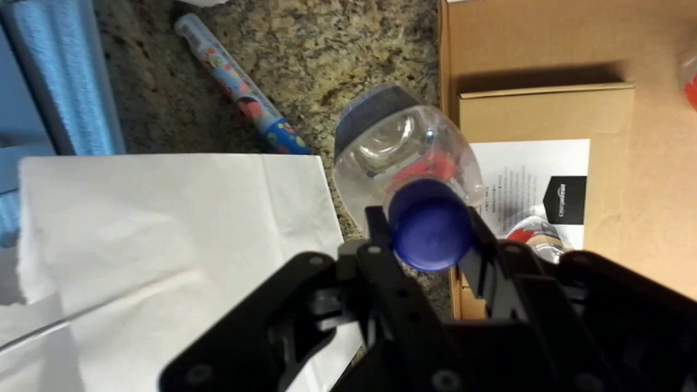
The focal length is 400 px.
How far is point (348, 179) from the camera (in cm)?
21.7
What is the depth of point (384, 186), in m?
0.205
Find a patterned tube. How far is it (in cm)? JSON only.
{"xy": [244, 98], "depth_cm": 49.2}
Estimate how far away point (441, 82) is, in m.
0.415
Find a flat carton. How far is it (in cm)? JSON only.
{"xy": [604, 119], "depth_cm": 39.6}
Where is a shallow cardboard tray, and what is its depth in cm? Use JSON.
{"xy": [544, 38], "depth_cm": 41.2}
